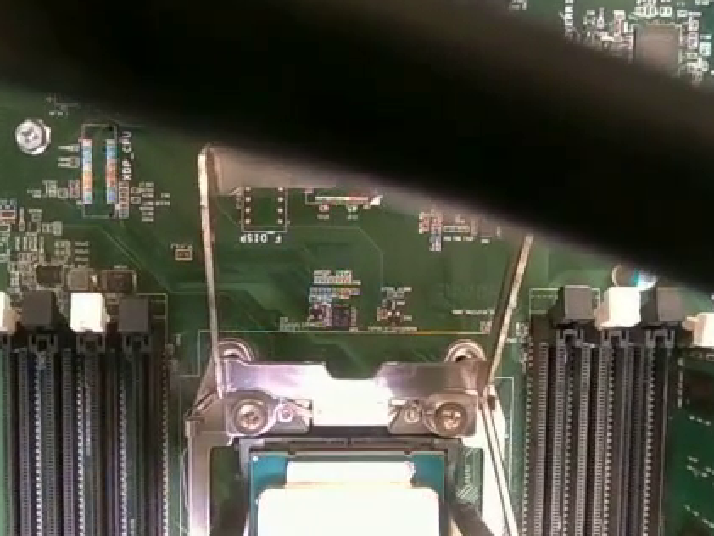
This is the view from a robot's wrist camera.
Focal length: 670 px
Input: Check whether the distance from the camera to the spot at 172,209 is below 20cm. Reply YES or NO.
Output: YES
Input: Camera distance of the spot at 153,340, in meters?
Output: 0.151m
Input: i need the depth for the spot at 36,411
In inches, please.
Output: 5.8in
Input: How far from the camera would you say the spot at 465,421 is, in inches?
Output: 6.1in
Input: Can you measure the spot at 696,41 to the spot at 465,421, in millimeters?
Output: 105mm
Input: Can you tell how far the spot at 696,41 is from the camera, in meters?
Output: 0.169m
